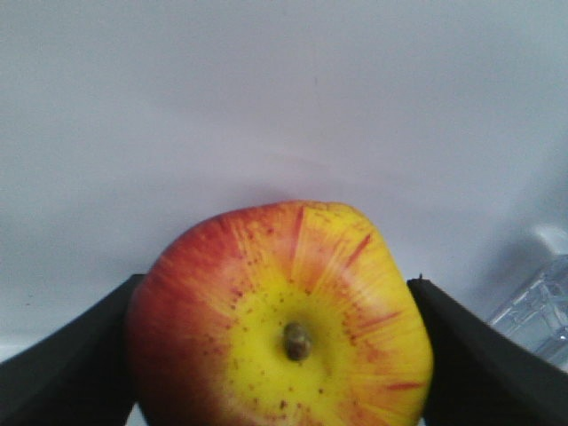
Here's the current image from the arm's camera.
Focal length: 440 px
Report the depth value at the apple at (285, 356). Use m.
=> 0.090 m
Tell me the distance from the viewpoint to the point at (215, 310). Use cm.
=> 8.9 cm
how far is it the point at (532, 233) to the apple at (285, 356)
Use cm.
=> 13.9 cm
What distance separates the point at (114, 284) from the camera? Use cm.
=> 16.7 cm
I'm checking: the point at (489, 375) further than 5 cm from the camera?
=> yes
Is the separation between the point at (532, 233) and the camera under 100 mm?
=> no
